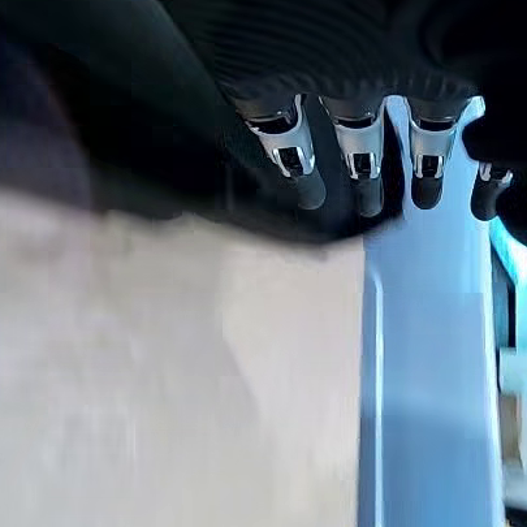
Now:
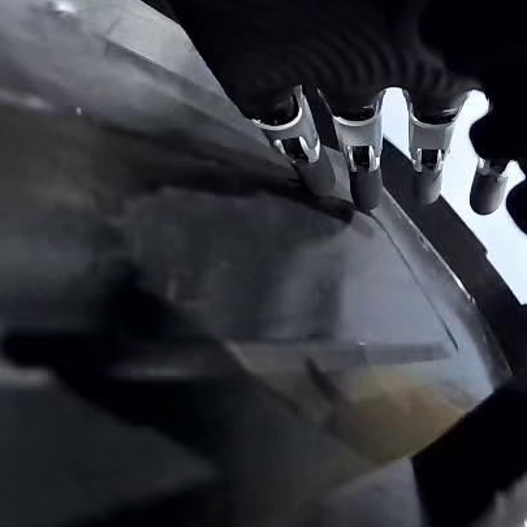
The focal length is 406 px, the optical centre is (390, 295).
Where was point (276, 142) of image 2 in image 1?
on the gripper
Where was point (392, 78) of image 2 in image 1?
on the gripper
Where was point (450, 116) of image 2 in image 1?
on the gripper
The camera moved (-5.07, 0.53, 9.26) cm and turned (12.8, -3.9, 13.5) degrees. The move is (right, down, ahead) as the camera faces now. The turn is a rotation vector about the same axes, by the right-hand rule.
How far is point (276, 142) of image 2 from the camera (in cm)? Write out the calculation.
Same point in image 1: it moves with the camera, so can't triangulate
Depth ≈ 12.6 cm
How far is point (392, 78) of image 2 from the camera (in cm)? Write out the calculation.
Same point in image 1: it moves with the camera, so can't triangulate
Depth ≈ 7.9 cm
